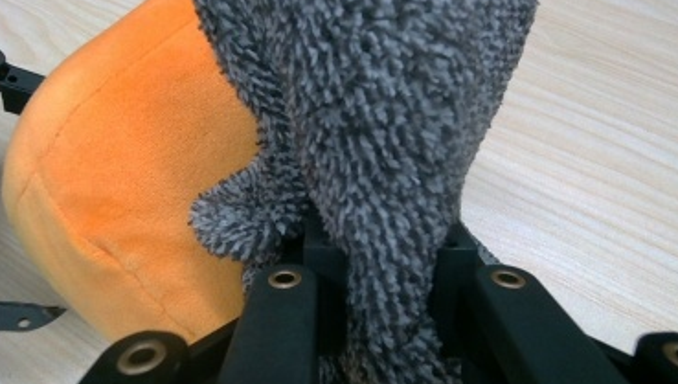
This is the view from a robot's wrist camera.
How far does the orange plush near (131,192) lie from the point of view of this shot, in cm? Format: JSON
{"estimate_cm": 12.5}
Depth estimate for the spot at (627,28), please. Measure in cm. Format: JSON
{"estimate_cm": 26.8}
distance from camera to the grey cloth near (390,136), in cm? Format: JSON
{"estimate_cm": 7.0}
The spot at (322,158) — depth, in cm? Format: JSON
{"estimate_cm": 7.4}
